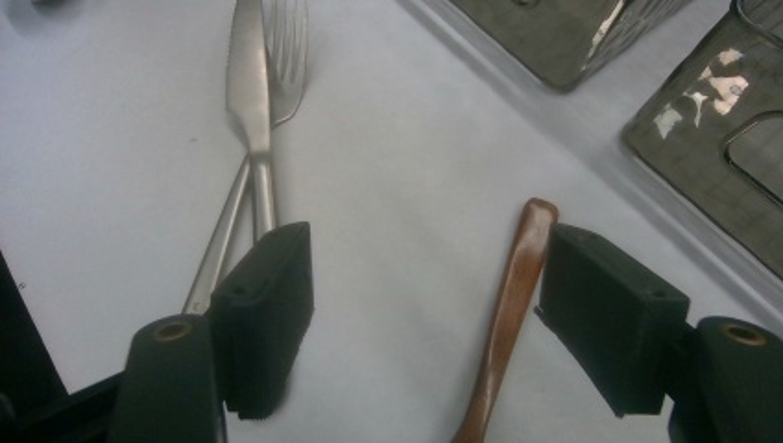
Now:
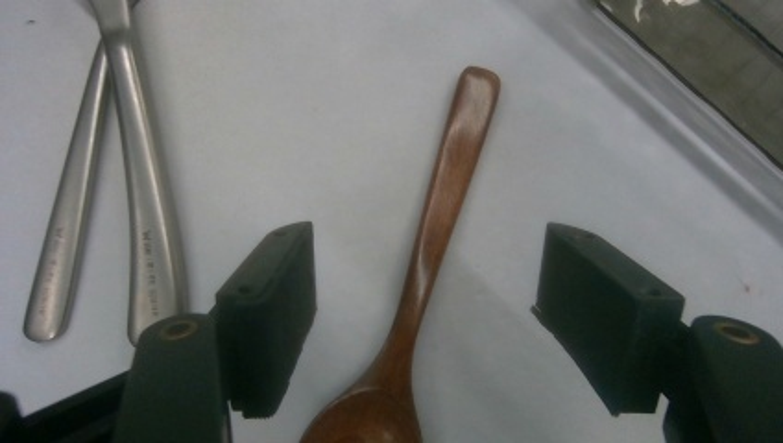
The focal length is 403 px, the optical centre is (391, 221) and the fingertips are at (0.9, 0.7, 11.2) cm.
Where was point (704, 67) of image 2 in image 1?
[730, 212]
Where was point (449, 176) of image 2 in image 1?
[516, 287]
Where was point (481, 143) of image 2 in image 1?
[542, 261]
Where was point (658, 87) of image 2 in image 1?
[692, 224]
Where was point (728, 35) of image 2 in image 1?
[748, 190]
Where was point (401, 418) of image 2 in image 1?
out of view
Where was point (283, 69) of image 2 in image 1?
[381, 187]
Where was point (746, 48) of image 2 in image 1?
[765, 202]
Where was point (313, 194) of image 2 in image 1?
[398, 292]
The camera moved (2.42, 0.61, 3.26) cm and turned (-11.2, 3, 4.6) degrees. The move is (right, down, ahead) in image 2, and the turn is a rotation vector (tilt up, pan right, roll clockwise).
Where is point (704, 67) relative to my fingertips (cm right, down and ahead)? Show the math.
In image 1: (730, 212)
Lens distortion: small
With the camera's turn undone = (730, 212) rotated by (11.2, -3, -4.6) degrees = (700, 108)
Shift in y = 108 - 67 = 41 px
Pixels from centre = 108 - 221 = -113 px
Depth = (focal length * move down - pixels from centre * move ahead) / shift = (403 * 0.61 - (-113) * 3.26) / 41 = (245.83 - (-368.38)) / 41 = 614.21 / 41 = 15.0 cm
Right of the camera ≈ 11.8 cm
Down from the camera ≈ -5.8 cm
Offset = (right, down, depth) - fingertips = (11.8, -5.8, 15.0) - (0.9, 0.7, 11.2) = (10.9, -6.5, 3.8) cm
Would closing now pinch that exact spot? no
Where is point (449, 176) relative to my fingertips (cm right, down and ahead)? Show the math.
In image 1: (516, 287)
Lens distortion: small
With the camera's turn undone = (516, 287) rotated by (11.2, -3, -4.6) degrees = (494, 198)
Shift in x = 494 - 449 = 45 px
Pixels from centre = 494 - 391 = 103 px
Depth = (focal length * move right - pixels from centre * move ahead) / shift = (403 * 2.42 - 103 * 3.26) / 45 = (975.26 - 335.78) / 45 = 639.48 / 45 = 14.2 cm
Right of the camera = (x - centre x) * depth / focal length = (449 - 391) * 14.2 / 403 = 2.0 cm
Down from the camera = (y - centre y) * depth / focal length = (176 - 221) * 14.2 / 403 = -1.6 cm
Offset = (right, down, depth) - fingertips = (2.0, -1.6, 14.2) - (0.9, 0.7, 11.2) = (1.1, -2.3, 3.0) cm
Would closing now pinch that exact spot? no
